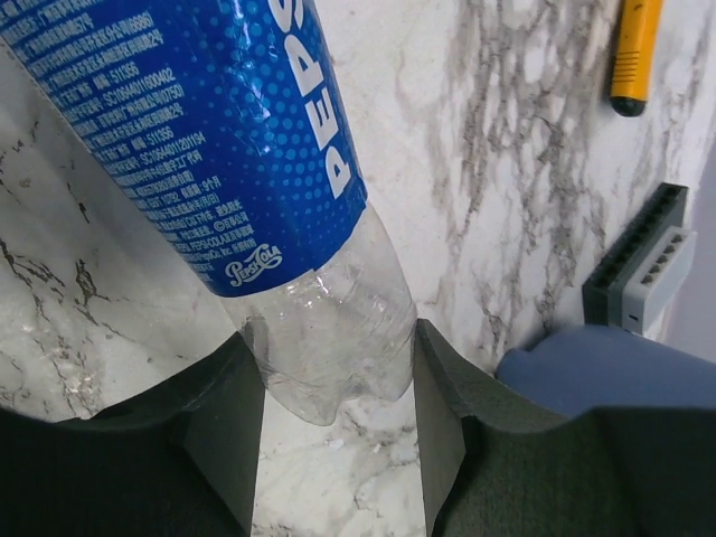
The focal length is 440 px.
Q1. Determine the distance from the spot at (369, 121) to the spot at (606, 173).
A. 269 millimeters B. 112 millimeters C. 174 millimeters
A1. A

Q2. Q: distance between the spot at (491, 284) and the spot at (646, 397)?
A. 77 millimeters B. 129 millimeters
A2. B

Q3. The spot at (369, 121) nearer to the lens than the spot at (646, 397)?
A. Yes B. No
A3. A

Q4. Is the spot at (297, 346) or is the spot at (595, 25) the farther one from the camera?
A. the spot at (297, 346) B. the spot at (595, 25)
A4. B

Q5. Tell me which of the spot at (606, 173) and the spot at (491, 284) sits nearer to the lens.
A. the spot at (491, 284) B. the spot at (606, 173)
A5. A

